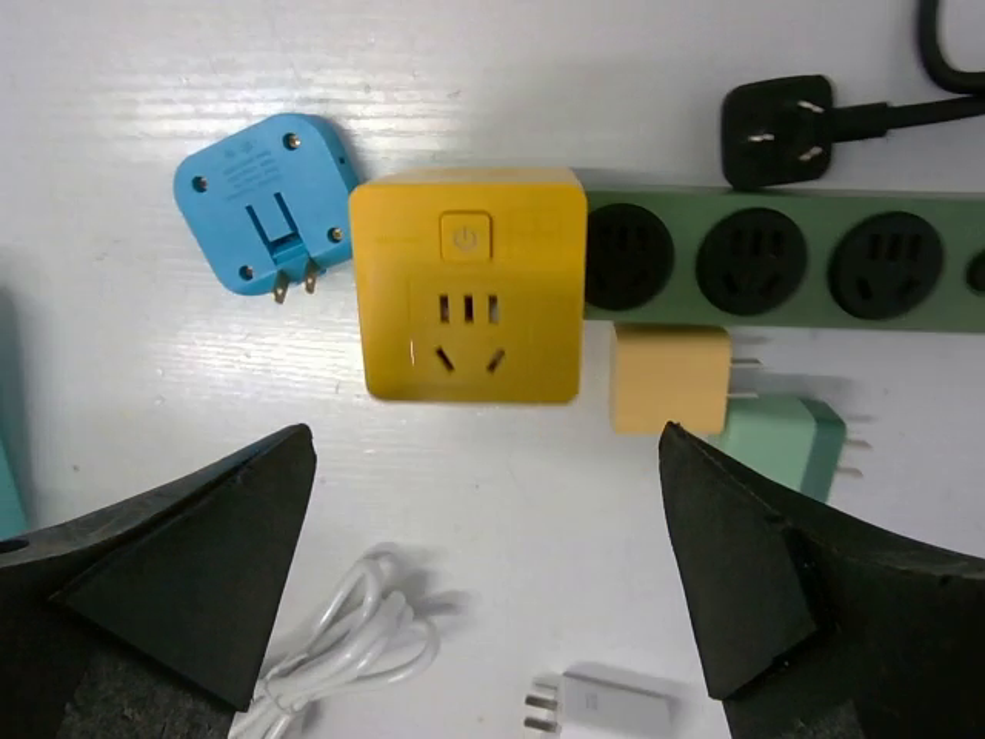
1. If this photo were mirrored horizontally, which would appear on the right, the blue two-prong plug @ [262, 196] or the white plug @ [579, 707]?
the blue two-prong plug
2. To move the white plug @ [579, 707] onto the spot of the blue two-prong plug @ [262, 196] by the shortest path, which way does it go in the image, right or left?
left
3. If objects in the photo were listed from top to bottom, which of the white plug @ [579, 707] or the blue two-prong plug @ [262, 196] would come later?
the white plug
